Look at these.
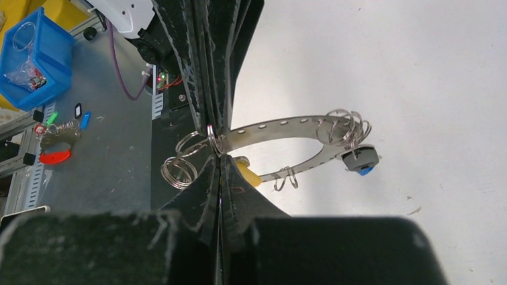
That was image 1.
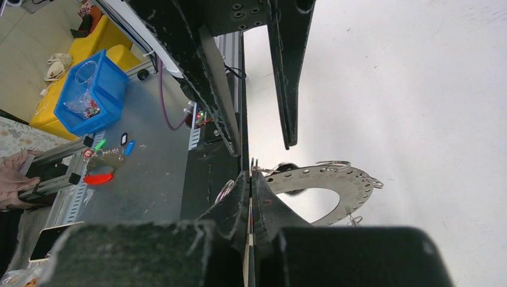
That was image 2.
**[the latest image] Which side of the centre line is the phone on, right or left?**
Left

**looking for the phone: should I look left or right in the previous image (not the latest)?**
Left

